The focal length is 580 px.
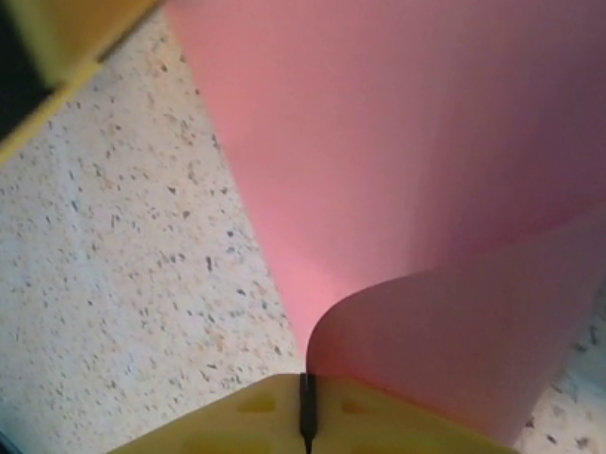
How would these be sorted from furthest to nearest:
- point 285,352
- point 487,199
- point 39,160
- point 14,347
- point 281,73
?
point 14,347
point 39,160
point 285,352
point 281,73
point 487,199

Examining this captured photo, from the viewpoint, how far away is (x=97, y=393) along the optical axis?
24.6 cm

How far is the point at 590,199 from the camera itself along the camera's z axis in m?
0.082

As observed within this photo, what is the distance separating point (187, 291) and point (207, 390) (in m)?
0.034

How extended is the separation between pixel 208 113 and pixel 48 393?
0.222 meters

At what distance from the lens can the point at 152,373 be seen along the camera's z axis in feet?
0.664

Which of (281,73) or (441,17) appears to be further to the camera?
(281,73)

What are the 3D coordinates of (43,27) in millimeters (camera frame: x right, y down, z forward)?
(-39, -30, 84)

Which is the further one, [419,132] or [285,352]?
[285,352]

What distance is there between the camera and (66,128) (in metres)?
0.187

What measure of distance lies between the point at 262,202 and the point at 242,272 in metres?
0.023

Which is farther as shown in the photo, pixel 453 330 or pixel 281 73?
pixel 281 73

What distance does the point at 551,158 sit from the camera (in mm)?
84

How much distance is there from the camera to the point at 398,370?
91 mm

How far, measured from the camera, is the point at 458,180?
9.6 centimetres

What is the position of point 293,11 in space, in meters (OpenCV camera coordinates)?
(-0.002, -0.041, 0.107)

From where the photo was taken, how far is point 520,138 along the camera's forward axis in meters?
0.086

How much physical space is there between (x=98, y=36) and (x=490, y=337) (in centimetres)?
7.7

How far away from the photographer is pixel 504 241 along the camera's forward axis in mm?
94

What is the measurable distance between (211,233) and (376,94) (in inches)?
2.60

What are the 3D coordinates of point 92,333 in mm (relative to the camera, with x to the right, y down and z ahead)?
(-81, 41, 227)

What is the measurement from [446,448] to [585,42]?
5.5 cm

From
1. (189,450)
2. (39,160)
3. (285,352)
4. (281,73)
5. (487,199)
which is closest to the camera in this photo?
(189,450)
